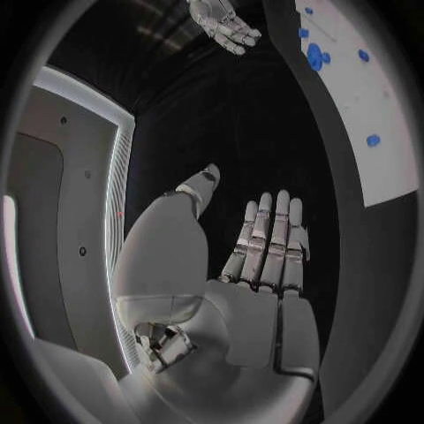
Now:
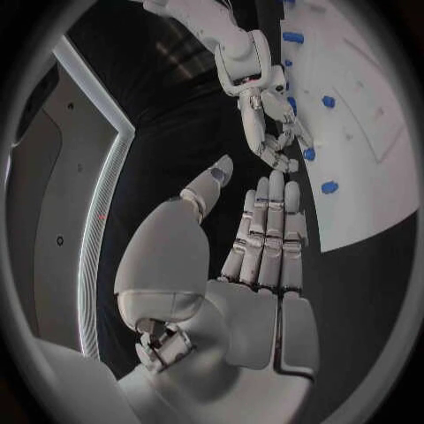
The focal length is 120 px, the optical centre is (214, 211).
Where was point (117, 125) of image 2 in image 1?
[116, 120]
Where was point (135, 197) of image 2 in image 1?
[148, 184]
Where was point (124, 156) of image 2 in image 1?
[129, 147]
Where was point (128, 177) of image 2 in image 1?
[137, 167]
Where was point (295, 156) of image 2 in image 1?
[321, 106]
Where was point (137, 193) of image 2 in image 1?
[149, 180]
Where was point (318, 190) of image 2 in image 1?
[358, 143]
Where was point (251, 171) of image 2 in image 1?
[268, 128]
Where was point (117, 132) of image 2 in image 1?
[116, 126]
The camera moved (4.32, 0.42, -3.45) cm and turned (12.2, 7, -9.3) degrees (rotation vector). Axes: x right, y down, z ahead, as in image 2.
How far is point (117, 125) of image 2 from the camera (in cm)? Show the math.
In image 1: (116, 120)
Lens distortion: too large to triangulate
Depth by eye ≈ 106.1 cm
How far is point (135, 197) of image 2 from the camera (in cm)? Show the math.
In image 1: (148, 184)
Lens distortion: too large to triangulate
Depth by eye ≈ 95.6 cm
